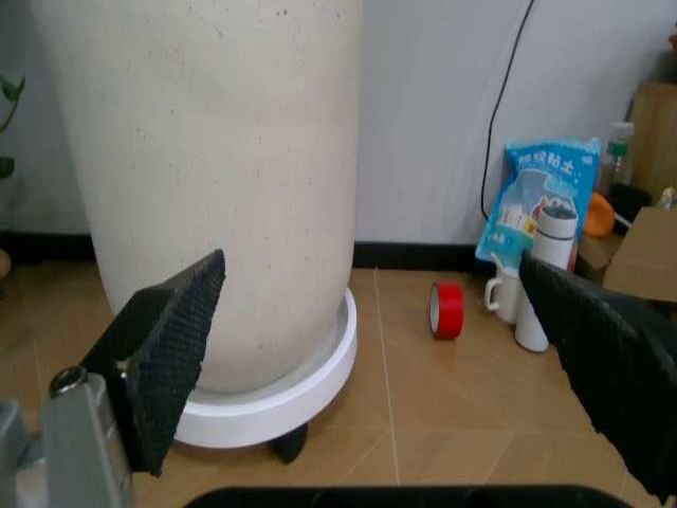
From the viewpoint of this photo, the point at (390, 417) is 22.9 inches away.
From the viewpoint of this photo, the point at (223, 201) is 14.1 inches away.
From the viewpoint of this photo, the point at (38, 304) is 32.1 inches away.
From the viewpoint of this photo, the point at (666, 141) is 27.8 inches away.
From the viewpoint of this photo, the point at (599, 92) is 31.7 inches away.
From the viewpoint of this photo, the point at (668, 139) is 27.7 inches away.
